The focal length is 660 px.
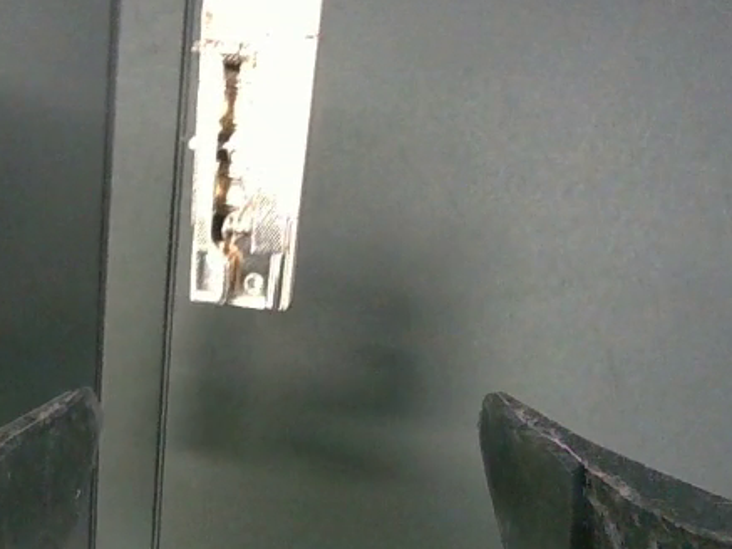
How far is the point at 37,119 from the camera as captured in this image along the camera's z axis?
0.180 m

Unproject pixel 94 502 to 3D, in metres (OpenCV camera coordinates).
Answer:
(-0.084, 0.071, 0.193)

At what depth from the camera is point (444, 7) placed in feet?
0.591

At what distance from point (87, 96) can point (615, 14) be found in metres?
0.143

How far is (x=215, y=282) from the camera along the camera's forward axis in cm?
18.5

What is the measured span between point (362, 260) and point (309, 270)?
0.015 m

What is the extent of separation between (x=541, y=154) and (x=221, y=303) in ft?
0.322

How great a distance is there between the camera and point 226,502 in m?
0.195

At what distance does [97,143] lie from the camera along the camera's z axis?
0.593 feet

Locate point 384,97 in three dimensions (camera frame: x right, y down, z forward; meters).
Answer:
(0.005, -0.047, 0.182)

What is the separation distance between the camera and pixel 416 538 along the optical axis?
0.653 feet

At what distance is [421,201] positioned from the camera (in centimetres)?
18.6

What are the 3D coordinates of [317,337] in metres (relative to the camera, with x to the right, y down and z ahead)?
(-0.014, 0.018, 0.189)

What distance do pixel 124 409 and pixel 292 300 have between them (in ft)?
0.199

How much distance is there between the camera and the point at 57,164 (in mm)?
181

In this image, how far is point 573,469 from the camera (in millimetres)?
97

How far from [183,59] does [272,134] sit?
0.031m

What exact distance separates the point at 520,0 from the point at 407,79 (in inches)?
1.39
